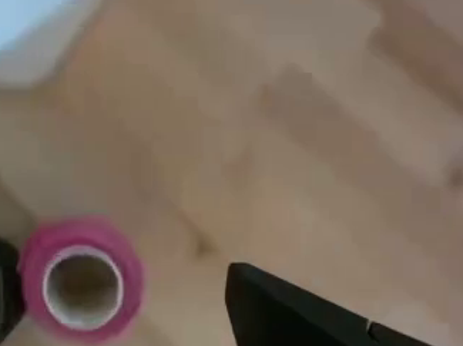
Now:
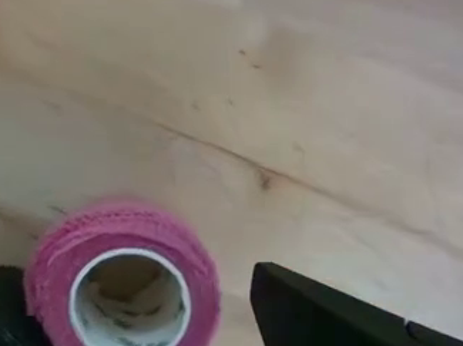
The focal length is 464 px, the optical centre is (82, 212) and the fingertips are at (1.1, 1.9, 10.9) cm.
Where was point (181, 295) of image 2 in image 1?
[117, 296]
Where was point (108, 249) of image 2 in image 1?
[82, 249]
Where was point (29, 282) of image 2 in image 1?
[22, 251]
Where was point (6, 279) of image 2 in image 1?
[0, 247]
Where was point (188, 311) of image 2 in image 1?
[119, 305]
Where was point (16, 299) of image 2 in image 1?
[6, 262]
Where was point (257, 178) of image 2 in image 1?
[196, 246]
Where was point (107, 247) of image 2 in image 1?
[82, 247]
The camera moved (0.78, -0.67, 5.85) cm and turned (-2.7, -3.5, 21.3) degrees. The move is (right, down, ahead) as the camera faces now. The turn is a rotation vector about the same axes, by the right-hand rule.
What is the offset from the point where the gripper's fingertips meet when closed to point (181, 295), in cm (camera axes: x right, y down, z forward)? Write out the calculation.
Same point in image 1: (117, 296)
Lens distortion: small
With the camera's turn undone = (117, 296) rotated by (2.7, 3.5, -21.3) degrees = (169, 251)
Disparity in y = 251 − 295 = -44 px
Pixels from centre = 251 − 212 = 39 px
Depth = (focal length × move down − pixels from centre × move ahead) ÷ disparity = (464 × (-0.67) − 39 × 5.85) ÷ (-44) = (-310.88 − 228.15) ÷ (-44) = -539.03 ÷ (-44) = 12.3 cm
Right of the camera = (x − centre x) × depth ÷ focal length = (181 − 82) × 12.3 ÷ 464 = 2.6 cm
Down from the camera = (y − centre y) × depth ÷ focal length = (295 − 212) × 12.3 ÷ 464 = 2.2 cm
Offset = (right, down, depth) − fingertips = (2.6, 2.2, 12.3) − (1.1, 1.9, 10.9) = (1.5, 0.3, 1.4) cm
Is that point where the fingertips would close? maybe
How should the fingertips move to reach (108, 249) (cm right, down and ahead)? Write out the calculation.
Same point in image 1: (82, 249)
Lens distortion: small
With the camera's turn undone = (82, 249) rotated by (2.7, 3.5, -21.3) degrees = (119, 220)
Disparity in y = 220 − 249 = -29 px
Pixels from centre = 220 − 212 = 8 px
Depth = (focal length × move down − pixels from centre × move ahead) ÷ disparity = (464 × (-0.67) − 8 × 5.85) ÷ (-29) = (-310.88 − 46.8) ÷ (-29) = -357.68 ÷ (-29) = 12.3 cm
Right of the camera = (x − centre x) × depth ÷ focal length = (108 − 82) × 12.3 ÷ 464 = 0.7 cm
Down from the camera = (y − centre y) × depth ÷ focal length = (249 − 212) × 12.3 ÷ 464 = 1.0 cm
Offset = (right, down, depth) − fingertips = (0.7, 1.0, 12.3) − (1.1, 1.9, 10.9) = (-0.4, -0.9, 1.4) cm
Is that point where the fingertips would close? no
